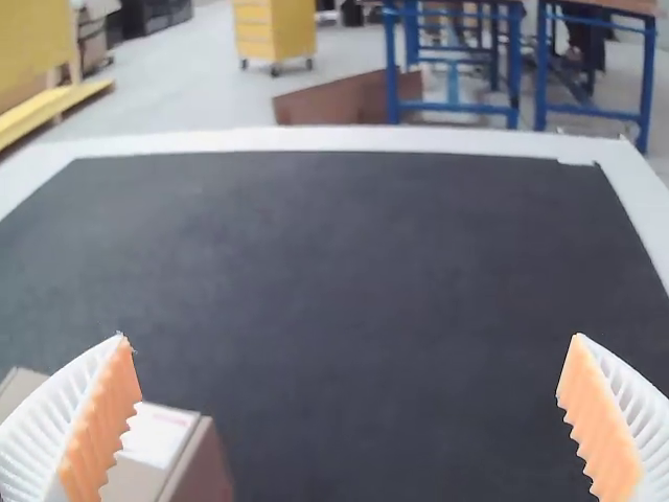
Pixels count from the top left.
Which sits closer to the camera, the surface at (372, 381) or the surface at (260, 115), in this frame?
The surface at (372, 381)
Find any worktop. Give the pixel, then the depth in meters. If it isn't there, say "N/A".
(315, 138), 1.03 m
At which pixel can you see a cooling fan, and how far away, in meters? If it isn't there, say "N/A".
N/A
